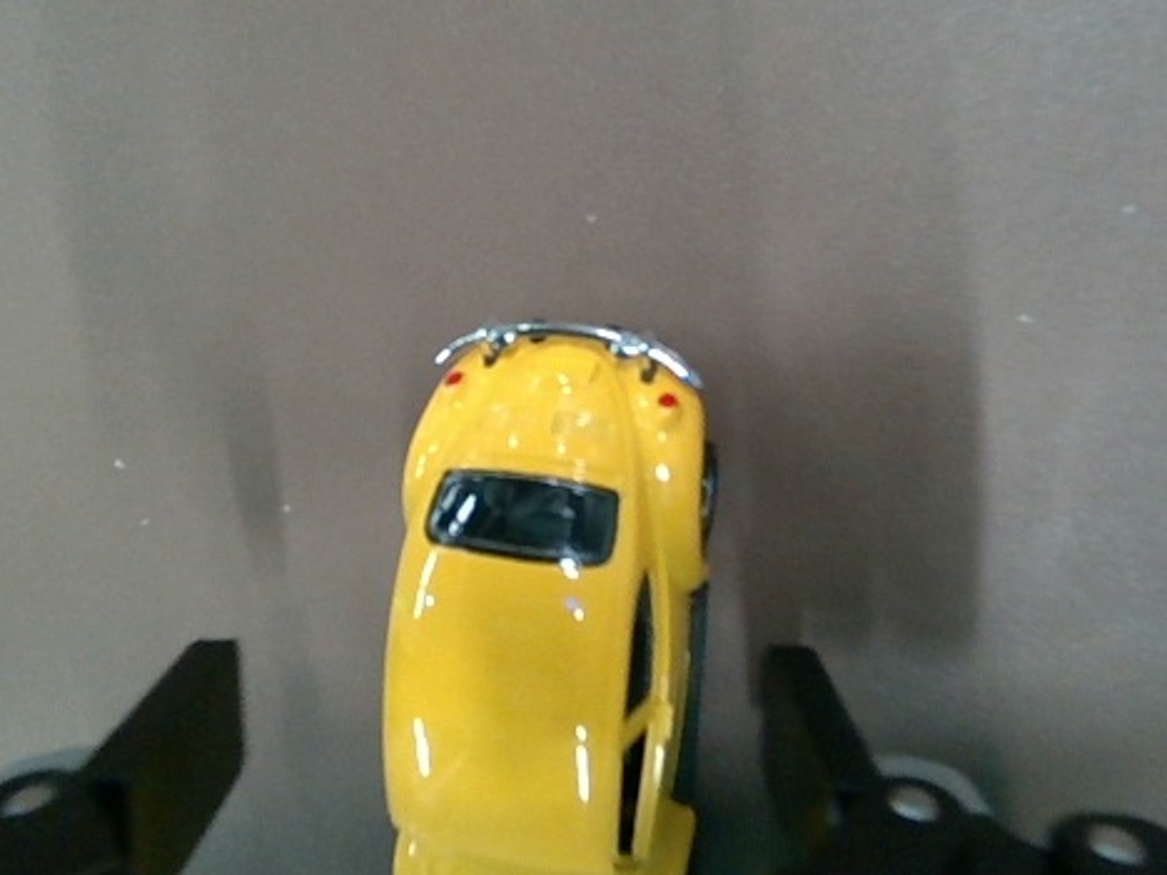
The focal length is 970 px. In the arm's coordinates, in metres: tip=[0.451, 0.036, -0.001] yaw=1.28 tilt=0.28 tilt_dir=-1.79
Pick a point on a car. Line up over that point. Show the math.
Car: pixel (549, 644)
Spot straight below the gripper: (510, 674)
Offset right in the picture ≈ 0.017 m
Offset up in the picture ≈ 0.023 m
Picture right, in the arm's axes = (cos(yaw), sin(yaw)) = (cos(1.28), sin(1.28)) = (0.287, 0.958)
Picture up, in the arm's axes = (-sin(yaw), cos(yaw)) = (-0.958, 0.287)
Move = offset right × picture right + offset up × picture up = 0.017 × (0.287, 0.958) + 0.023 × (-0.958, 0.287) = (-0.017, 0.023) m
New position = tip + move = (0.451, 0.036) + (-0.017, 0.023) = (0.434, 0.059) m
Distance to move = √((-0.017)² + 0.023²) = 0.029 m
Lined up before the move (within 0.02 m)? 0.029 ≥ 0.02, so no
